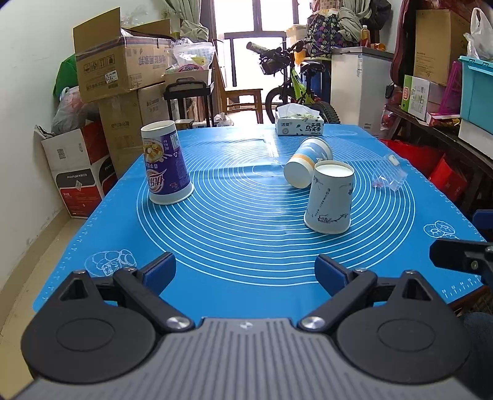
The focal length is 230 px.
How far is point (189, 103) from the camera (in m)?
1.370
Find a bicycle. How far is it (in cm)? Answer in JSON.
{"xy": [274, 60], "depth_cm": 143.1}
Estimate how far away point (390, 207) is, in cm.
32.3
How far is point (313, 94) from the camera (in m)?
1.156
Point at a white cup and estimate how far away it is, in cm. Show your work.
Pixel: (327, 214)
Edge pixels: (324, 233), (339, 161)
Apparent size = sqrt((339 - 324)**2 + (233 - 161)**2) = 74 px
True size ~ 9.5 cm
Distance from the camera = focal length * true size / apparent size = 230 * 9.5 / 74 = 29.5 cm
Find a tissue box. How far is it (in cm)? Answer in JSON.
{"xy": [288, 125], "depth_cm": 60.9}
